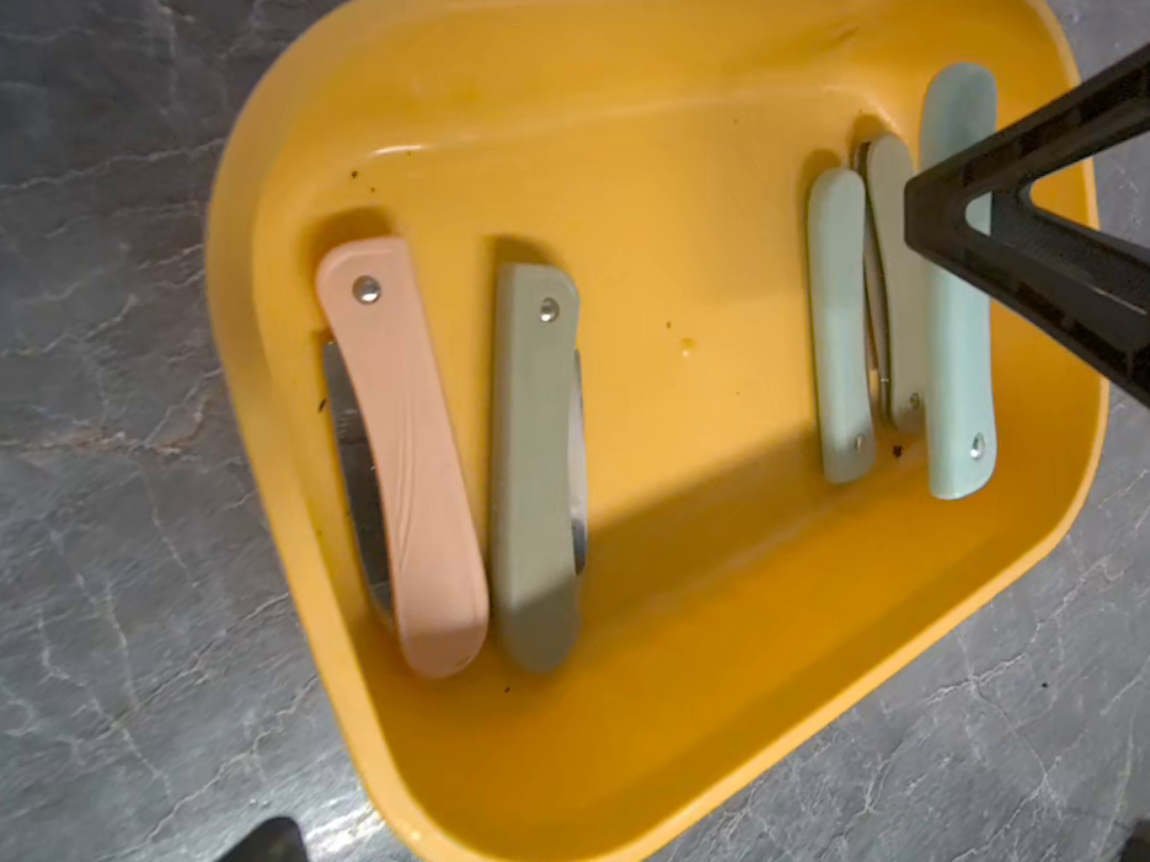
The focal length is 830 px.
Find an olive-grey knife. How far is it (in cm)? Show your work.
Location: (535, 472)
Opposite edges: (538, 264), (538, 674)
Size in pixels = 674 − 264 = 410 px
Physical size ≈ 9.9 cm
Distance from the camera = focal length × physical size / size in pixels = 830 × 9.9 / 410 = 20.0 cm
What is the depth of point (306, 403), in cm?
18.8
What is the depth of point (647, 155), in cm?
23.8
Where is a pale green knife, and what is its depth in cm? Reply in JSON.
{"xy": [839, 328], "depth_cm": 27.5}
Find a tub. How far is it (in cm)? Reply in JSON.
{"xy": [586, 819], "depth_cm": 17.4}
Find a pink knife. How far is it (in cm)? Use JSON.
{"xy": [402, 461], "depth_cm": 19.2}
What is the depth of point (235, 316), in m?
0.12
